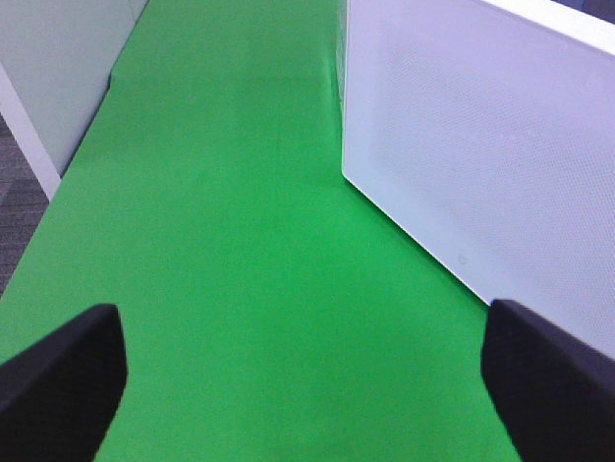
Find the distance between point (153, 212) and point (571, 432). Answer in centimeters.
Roughly 51.5cm in a straight line.
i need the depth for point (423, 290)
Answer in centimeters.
Approximately 46.5cm.
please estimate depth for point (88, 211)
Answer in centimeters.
I'd say 55.6cm.
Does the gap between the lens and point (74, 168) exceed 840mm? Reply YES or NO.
NO
